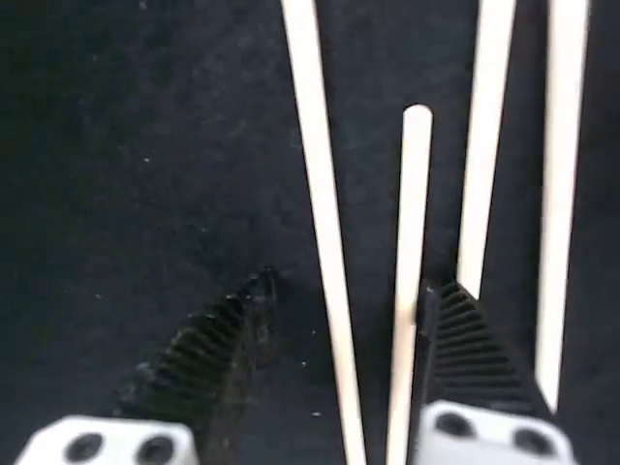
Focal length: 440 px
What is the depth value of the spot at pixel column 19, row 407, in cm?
About 14.8 cm.
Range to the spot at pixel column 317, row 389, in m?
Roughly 0.139 m from the viewpoint.
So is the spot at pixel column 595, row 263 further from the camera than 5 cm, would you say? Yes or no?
yes
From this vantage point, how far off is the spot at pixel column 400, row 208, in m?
0.105 m, roughly.
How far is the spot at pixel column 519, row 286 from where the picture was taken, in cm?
11.6 cm from the camera.
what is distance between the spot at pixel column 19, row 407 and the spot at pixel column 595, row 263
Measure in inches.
My estimate is 7.2 in.
